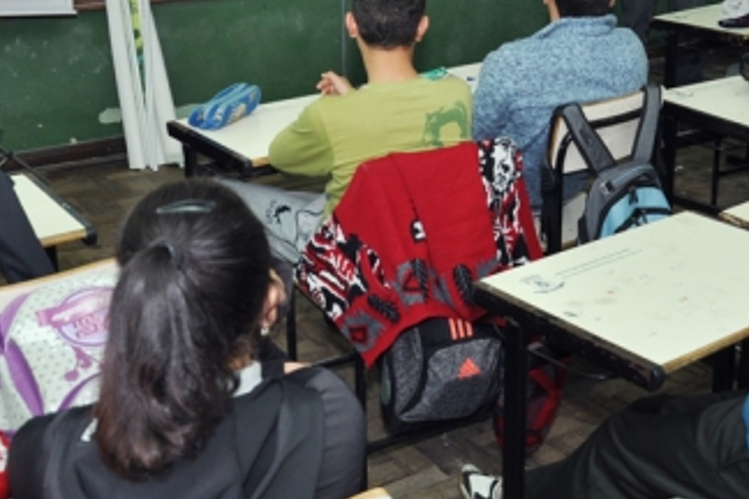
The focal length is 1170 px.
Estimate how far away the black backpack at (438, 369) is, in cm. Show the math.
Opposite edges: (379, 376), (500, 376)
True size ≈ 25.6 cm
Apparent size = 500 - 379 = 121 px
Depth = focal length * true size / apparent size = 1170 * 25.6 / 121 = 247.5 cm
